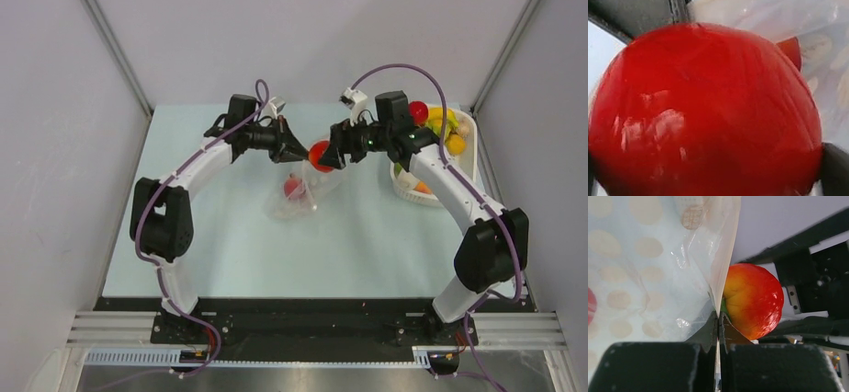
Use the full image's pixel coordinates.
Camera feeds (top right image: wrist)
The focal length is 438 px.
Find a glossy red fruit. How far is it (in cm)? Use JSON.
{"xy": [706, 111], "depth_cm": 11.3}
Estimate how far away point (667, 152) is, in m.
0.113
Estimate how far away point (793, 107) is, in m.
0.126
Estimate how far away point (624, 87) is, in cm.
12.3
